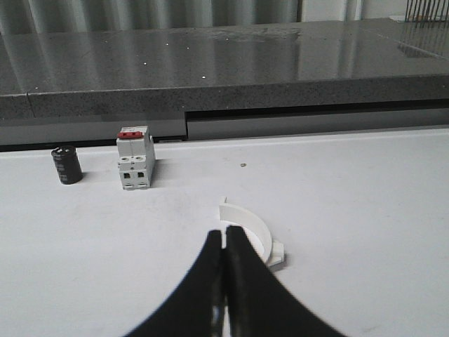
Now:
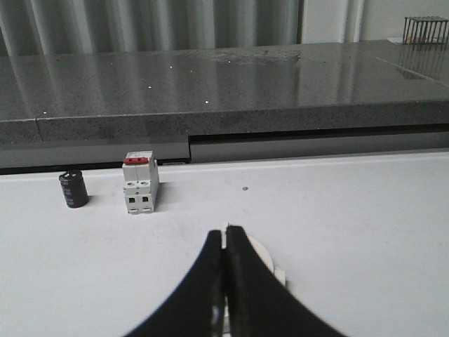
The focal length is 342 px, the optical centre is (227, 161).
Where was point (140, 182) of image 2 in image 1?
[135, 157]
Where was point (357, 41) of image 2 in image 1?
[358, 19]
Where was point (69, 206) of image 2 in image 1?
[62, 182]
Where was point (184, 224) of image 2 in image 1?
[181, 199]
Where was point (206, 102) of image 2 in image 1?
[203, 77]
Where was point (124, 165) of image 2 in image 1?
[118, 139]
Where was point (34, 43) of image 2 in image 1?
[27, 22]
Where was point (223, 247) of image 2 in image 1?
on the gripper
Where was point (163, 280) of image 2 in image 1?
[158, 254]
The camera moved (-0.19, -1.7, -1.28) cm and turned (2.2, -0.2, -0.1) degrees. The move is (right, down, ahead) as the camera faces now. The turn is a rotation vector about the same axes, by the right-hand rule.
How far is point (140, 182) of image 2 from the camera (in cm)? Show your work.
In image 1: (135, 157)
Lens distortion: small
Corrected for the turn = (135, 157) rotated by (-2.2, 0.2, 0.1) degrees = (136, 170)
Disparity in y = 170 − 182 = -12 px
Pixels from centre = 170 − 161 = 9 px
Depth = (focal length × move down − pixels from centre × move ahead) / disparity = (342 × (-1.7) − 9 × (-1.28)) / (-12) = (-581.4 − (-11.52)) / (-12) = -569.88 / (-12) = 47.5 cm
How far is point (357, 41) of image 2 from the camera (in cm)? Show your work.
In image 1: (358, 19)
Lens distortion: small
Corrected for the turn = (358, 19) rotated by (-2.2, 0.2, 0.1) degrees = (358, 34)
Disparity in y = 34 − 41 = -7 px, too small to triangulate
Depth ≈ 125.3 cm
